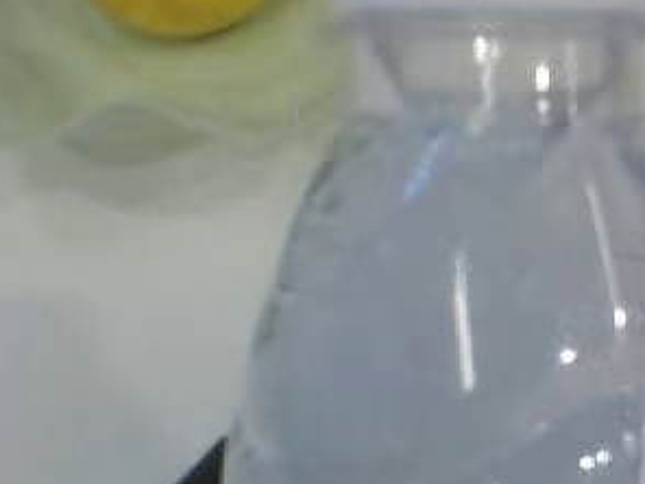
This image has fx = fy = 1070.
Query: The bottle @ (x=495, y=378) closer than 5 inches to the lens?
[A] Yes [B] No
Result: [A] Yes
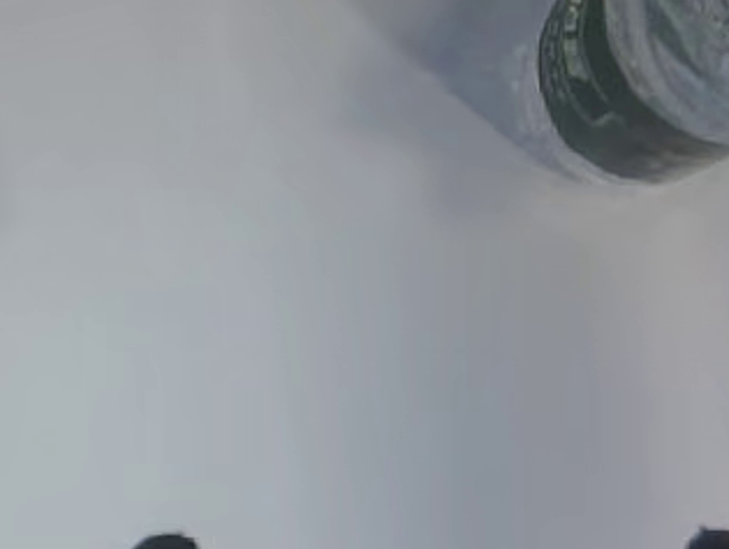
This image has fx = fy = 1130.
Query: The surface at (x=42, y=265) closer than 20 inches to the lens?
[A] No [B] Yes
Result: [B] Yes
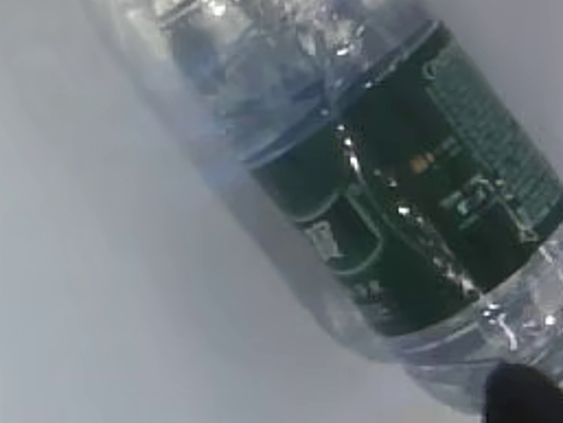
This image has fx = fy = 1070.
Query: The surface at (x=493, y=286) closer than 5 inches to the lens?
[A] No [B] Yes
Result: [A] No
